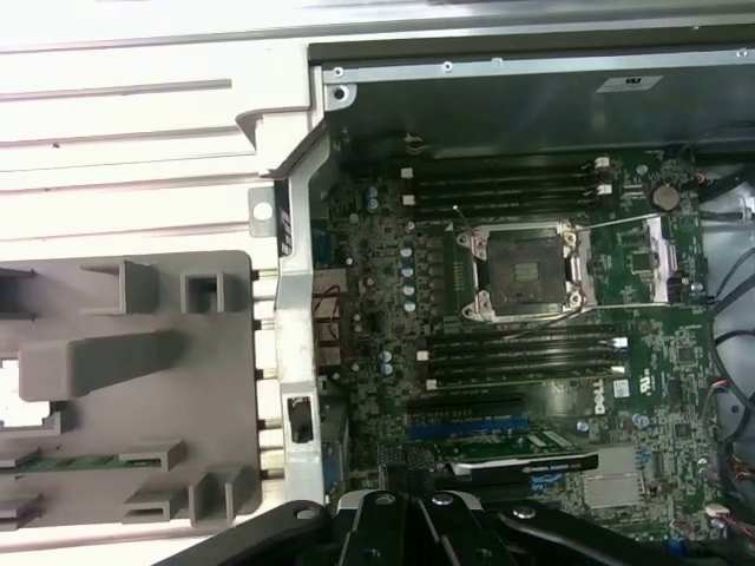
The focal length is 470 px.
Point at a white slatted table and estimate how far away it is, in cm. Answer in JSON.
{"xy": [119, 131], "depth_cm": 37.6}
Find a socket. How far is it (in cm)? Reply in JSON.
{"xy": [524, 272], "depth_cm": 35.9}
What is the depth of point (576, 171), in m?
0.362
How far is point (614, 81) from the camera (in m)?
0.250
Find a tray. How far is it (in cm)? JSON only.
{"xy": [119, 354], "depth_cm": 28.0}
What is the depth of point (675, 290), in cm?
35.5
